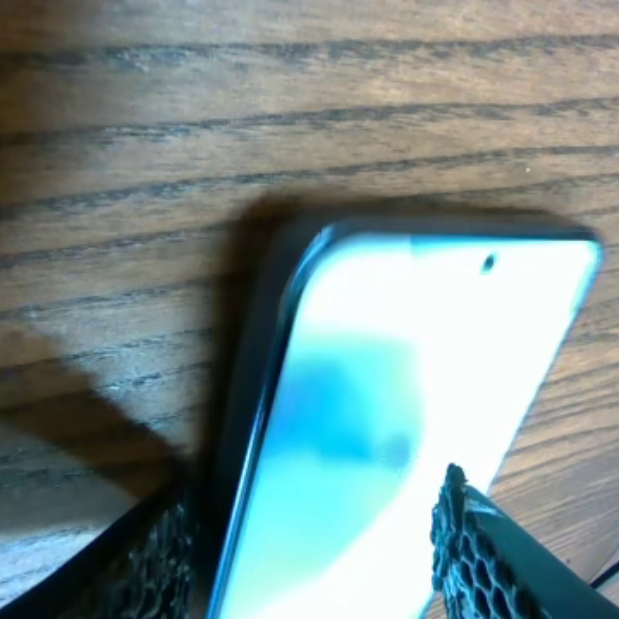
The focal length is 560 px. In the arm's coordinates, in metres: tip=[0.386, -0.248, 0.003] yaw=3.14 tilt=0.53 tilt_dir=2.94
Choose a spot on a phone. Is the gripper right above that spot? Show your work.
Phone: at (415, 308)
Spot straight below the gripper: (302, 485)
Error right in the image: about 0.020 m
Error up in the image: about 0.031 m
Image right, in the arm's axes = (cos(yaw), sin(yaw)) = (cos(3.14), sin(3.14)) = (-1.000, 0.002)
Image up, in the arm's axes = (-sin(yaw), cos(yaw)) = (-0.002, -1.000)
Move = error right * image right + error up * image up = 0.020 * (-1.000, 0.002) + 0.031 * (-0.002, -1.000) = (-0.020, -0.031) m
Target = tip + move = (0.386, -0.248) + (-0.020, -0.031) = (0.366, -0.279) m
Length of the move = sqrt((-0.020)^2 + (-0.031)^2) = 0.037 m
Lined up (within 0.02 m)? 0.037 >= 0.02, so no
